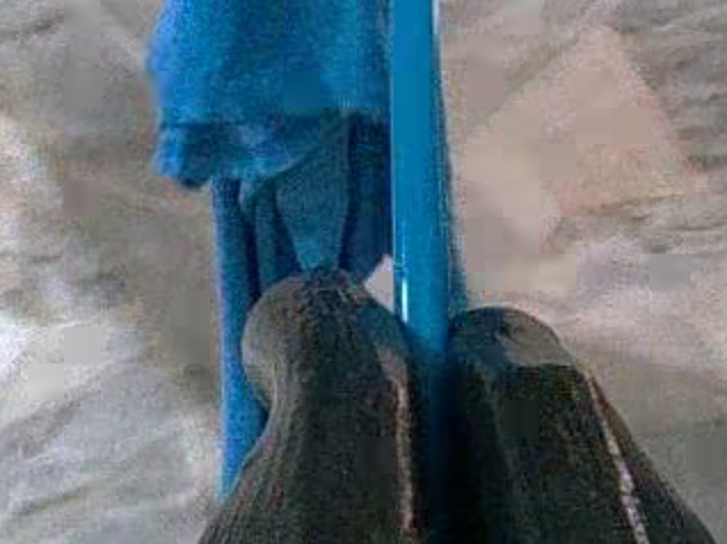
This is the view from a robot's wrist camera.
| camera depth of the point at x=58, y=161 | 42.8 in |
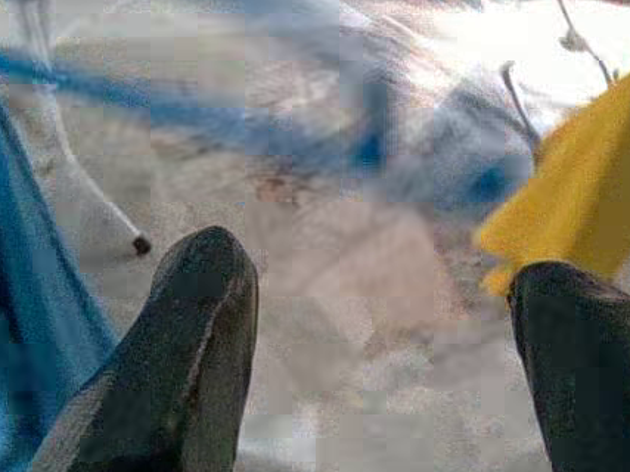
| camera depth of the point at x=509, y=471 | 36.0 in |
